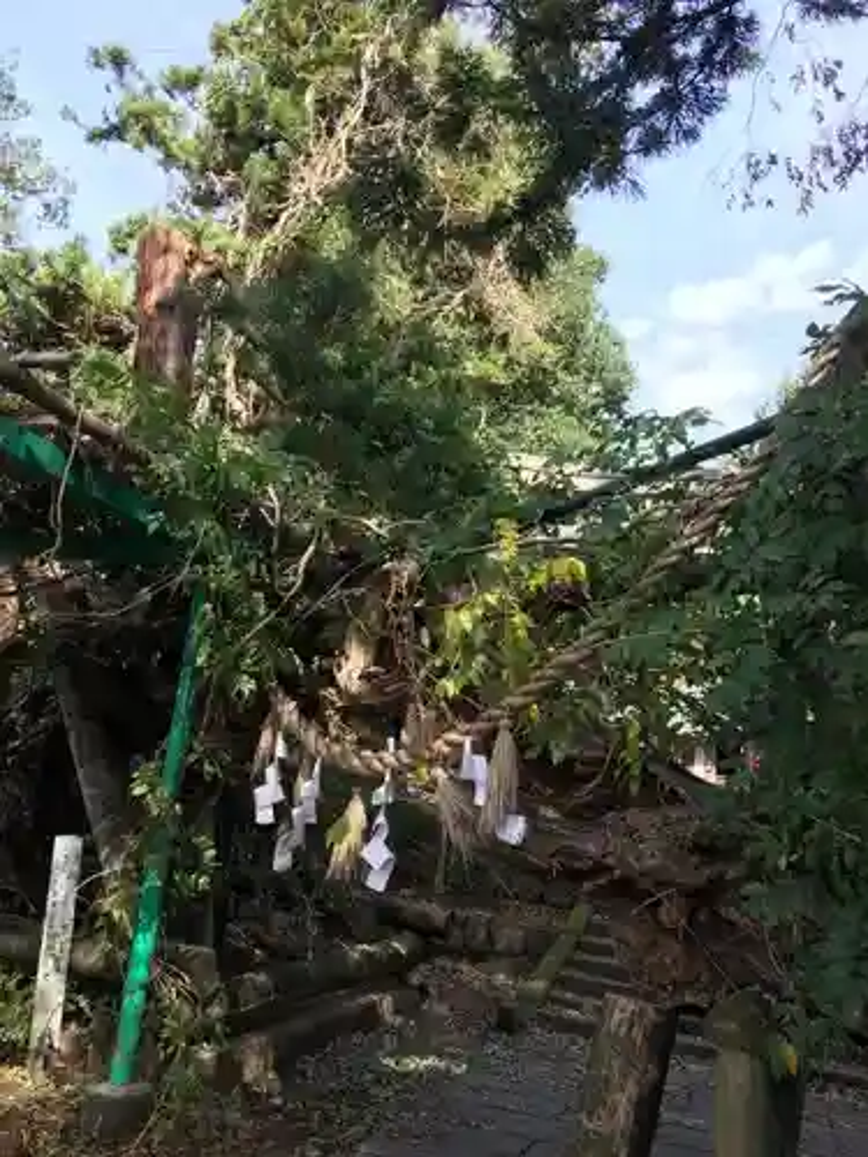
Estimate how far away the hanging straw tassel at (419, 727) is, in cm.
388.8
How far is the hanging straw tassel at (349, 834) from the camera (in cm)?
389.4
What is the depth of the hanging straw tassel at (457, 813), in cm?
357.6
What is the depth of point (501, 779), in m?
3.441
